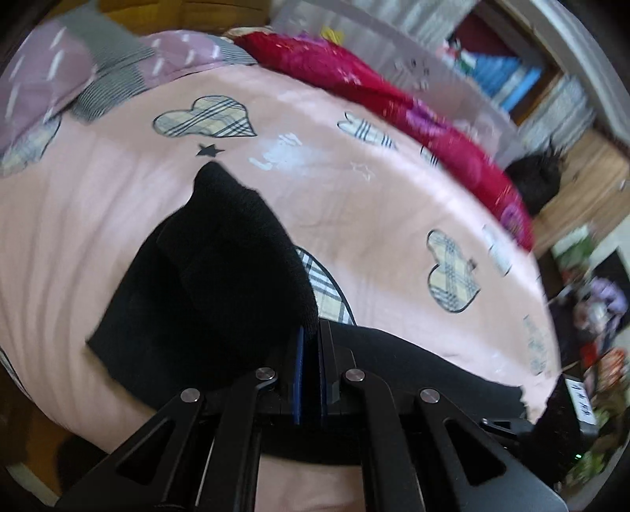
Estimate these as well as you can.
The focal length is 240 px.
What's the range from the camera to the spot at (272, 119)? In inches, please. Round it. approximately 19in
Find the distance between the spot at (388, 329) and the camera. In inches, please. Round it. approximately 13in
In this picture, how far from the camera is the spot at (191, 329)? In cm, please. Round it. approximately 18cm
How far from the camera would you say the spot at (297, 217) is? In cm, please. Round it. approximately 35cm
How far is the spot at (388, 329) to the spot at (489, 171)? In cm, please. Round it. approximately 100cm
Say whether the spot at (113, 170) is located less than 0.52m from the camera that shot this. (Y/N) Y
